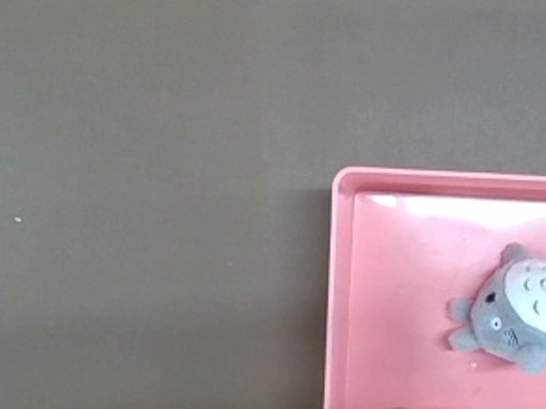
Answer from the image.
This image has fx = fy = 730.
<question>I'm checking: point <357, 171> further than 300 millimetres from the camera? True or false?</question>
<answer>true</answer>
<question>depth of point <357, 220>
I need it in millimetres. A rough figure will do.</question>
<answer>about 616 millimetres</answer>
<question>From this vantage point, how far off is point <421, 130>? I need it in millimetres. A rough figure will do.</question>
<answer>about 608 millimetres</answer>
